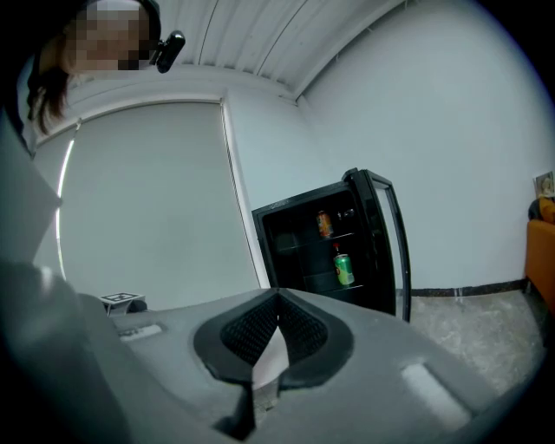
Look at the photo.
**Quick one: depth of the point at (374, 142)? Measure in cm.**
92.9 cm.

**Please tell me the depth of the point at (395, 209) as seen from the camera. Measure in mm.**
491 mm.

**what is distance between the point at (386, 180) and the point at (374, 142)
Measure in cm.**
87.2 cm.

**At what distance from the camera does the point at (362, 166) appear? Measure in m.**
1.079 m.

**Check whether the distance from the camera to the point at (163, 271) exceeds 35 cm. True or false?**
True.

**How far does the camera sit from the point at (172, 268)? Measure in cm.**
69.3 cm.

